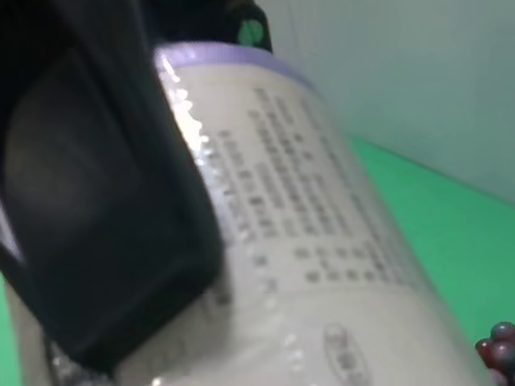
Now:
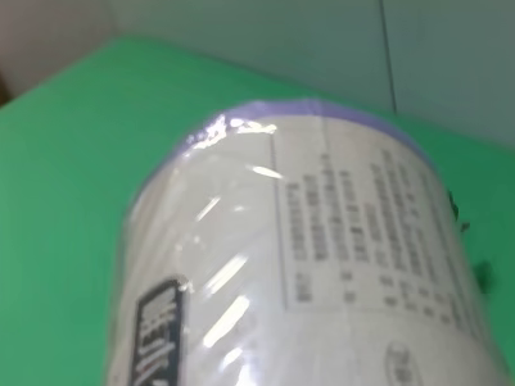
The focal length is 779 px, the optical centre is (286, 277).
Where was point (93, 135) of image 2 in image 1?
hidden
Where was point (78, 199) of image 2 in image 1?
hidden
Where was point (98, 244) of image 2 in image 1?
hidden
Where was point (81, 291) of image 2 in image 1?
hidden
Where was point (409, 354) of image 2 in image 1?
moved
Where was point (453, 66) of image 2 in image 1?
out of view
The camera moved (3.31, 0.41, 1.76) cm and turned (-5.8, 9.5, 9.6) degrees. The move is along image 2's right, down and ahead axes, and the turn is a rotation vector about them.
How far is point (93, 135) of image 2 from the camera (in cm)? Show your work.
Match in image 1: hidden, so can't triangulate
Estimated depth ≈ 75.1 cm
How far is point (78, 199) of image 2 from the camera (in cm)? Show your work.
Match in image 1: hidden, so can't triangulate
Estimated depth ≈ 67.7 cm
